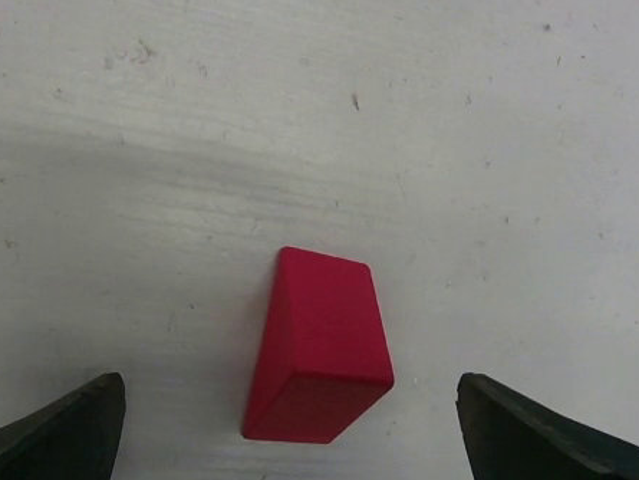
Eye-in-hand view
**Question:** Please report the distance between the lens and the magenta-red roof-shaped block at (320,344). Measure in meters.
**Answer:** Close to 0.144 meters.

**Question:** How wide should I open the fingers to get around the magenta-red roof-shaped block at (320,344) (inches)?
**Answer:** Just about 1.4 inches.

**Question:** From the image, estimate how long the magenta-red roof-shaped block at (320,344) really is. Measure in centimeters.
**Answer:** 5.6 centimeters end to end.

